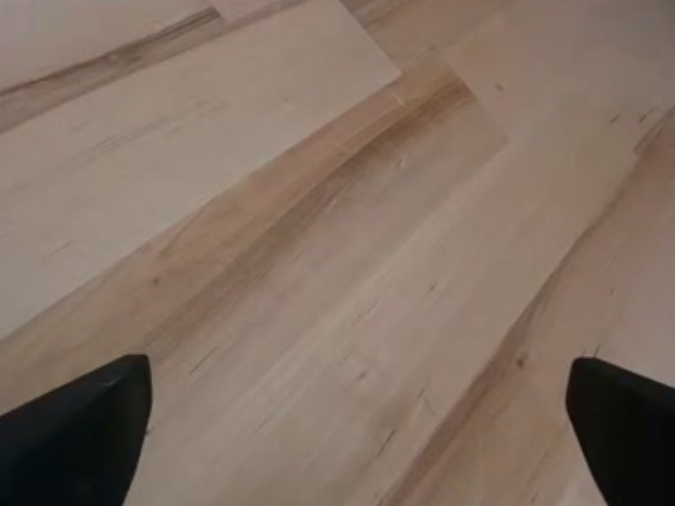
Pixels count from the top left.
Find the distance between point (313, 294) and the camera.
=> 17.5 centimeters
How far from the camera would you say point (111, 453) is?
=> 8.7 centimeters
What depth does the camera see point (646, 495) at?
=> 8.7 centimeters
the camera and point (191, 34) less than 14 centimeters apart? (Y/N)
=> N
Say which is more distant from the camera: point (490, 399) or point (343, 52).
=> point (343, 52)
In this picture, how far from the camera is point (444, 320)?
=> 19.5 centimeters
